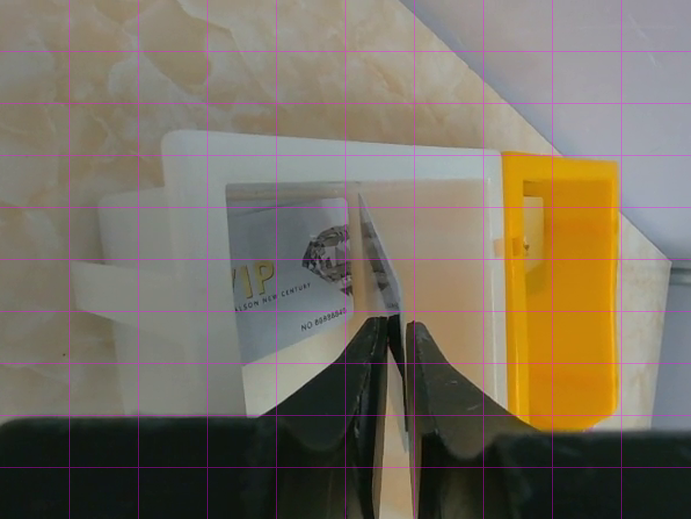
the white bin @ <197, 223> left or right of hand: left
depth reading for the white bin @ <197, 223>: 10.0 cm
